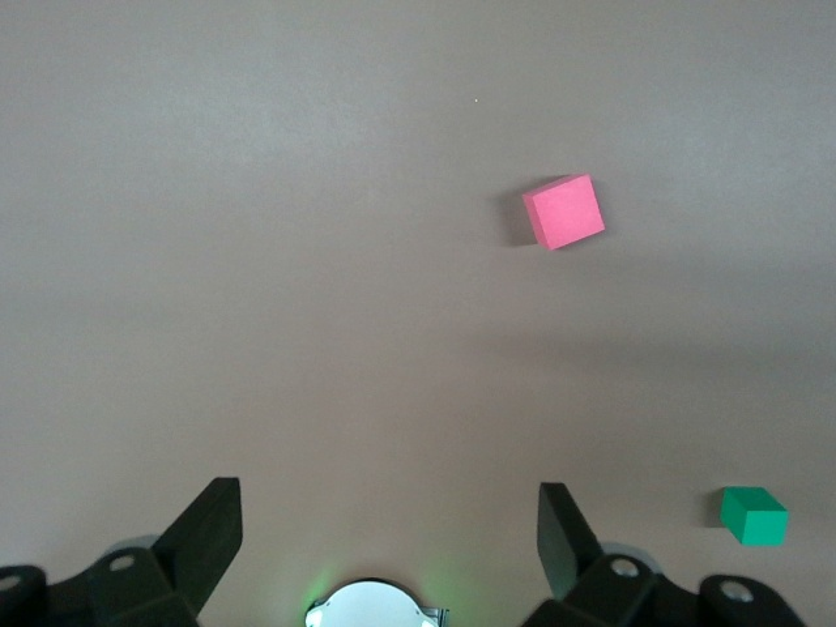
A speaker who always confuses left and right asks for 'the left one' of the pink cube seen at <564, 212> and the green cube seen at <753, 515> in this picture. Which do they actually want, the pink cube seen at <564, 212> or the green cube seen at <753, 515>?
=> The green cube
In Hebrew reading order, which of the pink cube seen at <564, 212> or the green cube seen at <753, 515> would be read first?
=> The green cube
